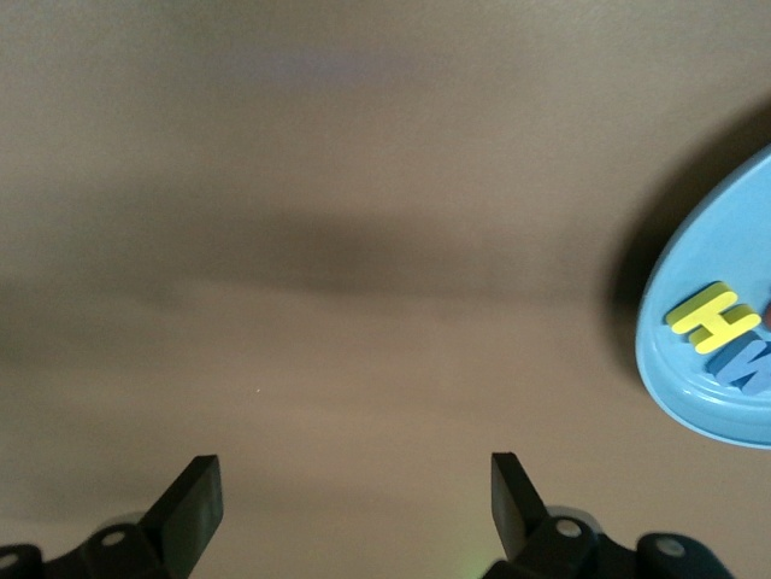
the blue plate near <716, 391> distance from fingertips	210 mm
